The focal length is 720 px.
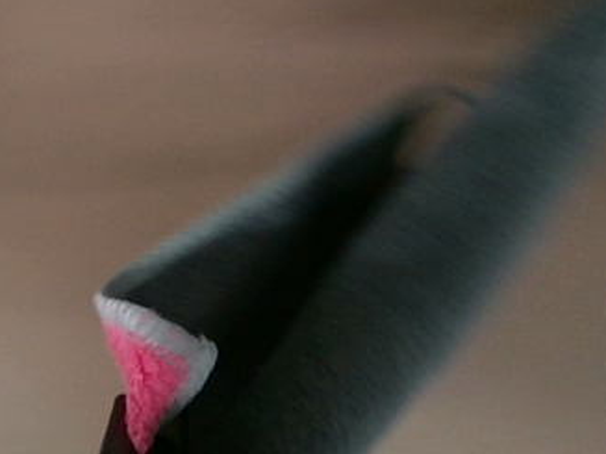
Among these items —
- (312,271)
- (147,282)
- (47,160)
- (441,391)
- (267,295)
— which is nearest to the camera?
(147,282)

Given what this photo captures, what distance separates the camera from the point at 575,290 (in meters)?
0.426

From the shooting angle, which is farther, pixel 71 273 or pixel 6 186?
pixel 71 273

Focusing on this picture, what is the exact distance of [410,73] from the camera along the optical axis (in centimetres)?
37.6

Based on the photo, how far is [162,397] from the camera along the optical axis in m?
0.140

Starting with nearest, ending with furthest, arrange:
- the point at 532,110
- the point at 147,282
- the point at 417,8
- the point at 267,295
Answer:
the point at 147,282 → the point at 267,295 → the point at 532,110 → the point at 417,8

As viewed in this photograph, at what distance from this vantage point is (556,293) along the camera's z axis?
0.429m

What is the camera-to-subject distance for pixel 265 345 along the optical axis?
0.589 ft

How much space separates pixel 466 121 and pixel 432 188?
54 millimetres

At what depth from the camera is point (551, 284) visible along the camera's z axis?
426mm

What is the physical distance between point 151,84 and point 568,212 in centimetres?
23.6

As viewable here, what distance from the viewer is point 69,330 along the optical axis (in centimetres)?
51.3

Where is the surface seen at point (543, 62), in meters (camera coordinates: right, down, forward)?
(0.101, -0.071, 0.317)

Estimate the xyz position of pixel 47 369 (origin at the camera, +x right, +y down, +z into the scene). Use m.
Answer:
(-0.196, 0.110, 0.538)

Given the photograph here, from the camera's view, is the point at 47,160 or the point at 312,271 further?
the point at 47,160

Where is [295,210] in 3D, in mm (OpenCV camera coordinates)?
(-3, -5, 208)

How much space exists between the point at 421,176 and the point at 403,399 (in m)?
0.090

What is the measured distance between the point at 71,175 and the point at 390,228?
0.279 metres

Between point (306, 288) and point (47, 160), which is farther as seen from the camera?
point (47, 160)

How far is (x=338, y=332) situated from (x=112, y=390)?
39.0cm

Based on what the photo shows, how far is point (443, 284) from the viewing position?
221 millimetres

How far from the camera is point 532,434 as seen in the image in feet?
1.586

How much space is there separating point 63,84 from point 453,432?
332mm
